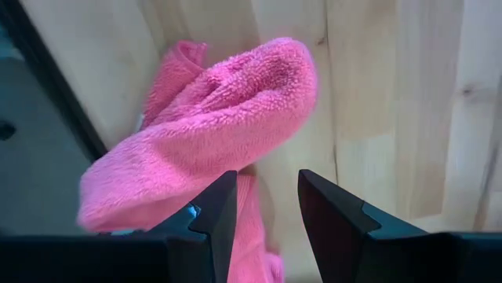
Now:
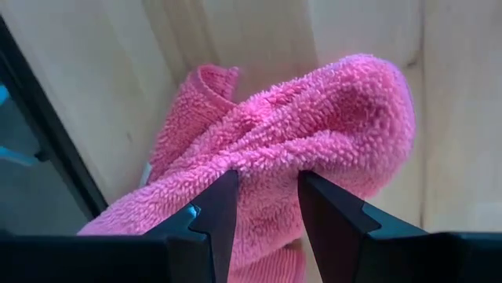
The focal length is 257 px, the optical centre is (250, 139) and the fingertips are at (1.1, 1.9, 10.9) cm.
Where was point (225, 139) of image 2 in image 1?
[198, 94]
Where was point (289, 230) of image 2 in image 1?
[244, 160]
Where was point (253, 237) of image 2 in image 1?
[219, 165]
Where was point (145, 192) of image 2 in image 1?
[143, 135]
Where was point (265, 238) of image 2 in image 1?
[227, 165]
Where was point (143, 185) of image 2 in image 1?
[138, 130]
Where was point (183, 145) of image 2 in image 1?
[168, 98]
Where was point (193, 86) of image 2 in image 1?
[174, 55]
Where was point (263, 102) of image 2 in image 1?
[224, 68]
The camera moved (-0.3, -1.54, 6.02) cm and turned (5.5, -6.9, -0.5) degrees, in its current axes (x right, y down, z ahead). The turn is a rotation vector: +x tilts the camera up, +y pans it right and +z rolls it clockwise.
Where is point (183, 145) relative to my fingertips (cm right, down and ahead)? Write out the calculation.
Match in image 1: (168, 98)
Lens distortion: small
Without the rotation = (168, 98) rotated by (-5.5, 6.9, 0.5) degrees = (202, 123)
Shift in y = 123 - 145 = -22 px
Pixels from centre = 123 - 139 = -16 px
Depth = (focal length * move down - pixels from centre * move ahead) / shift = (257 * (-1.54) - (-16) * 6.02) / (-22) = (-395.78 - (-96.32)) / (-22) = -299.46 / (-22) = 13.6 cm
Right of the camera = (x - centre x) * depth / focal length = (183 - 250) * 13.6 / 257 = -3.5 cm
Down from the camera = (y - centre y) * depth / focal length = (145 - 139) * 13.6 / 257 = 0.3 cm
From the fingertips = (right, down, depth) - fingertips = (-3.5, 0.3, 13.6) - (1.1, 1.9, 10.9) = (-4.6, -1.6, 2.7) cm
Between the fingers? no
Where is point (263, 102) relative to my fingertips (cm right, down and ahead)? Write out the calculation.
Match in image 1: (224, 68)
Lens distortion: small
Without the rotation = (224, 68) rotated by (-5.5, 6.9, 0.5) degrees = (256, 94)
Shift in y = 94 - 102 = -8 px, too small to triangulate
Depth by eye: about 11.6 cm
Right of the camera = (x - centre x) * depth / focal length = (263 - 250) * 11.6 / 257 = 0.6 cm
Down from the camera = (y - centre y) * depth / focal length = (102 - 139) * 11.6 / 257 = -1.7 cm
From the fingertips = (right, down, depth) - fingertips = (0.6, -1.7, 11.6) - (1.1, 1.9, 10.9) = (-0.5, -3.6, 0.7) cm
Between the fingers? no
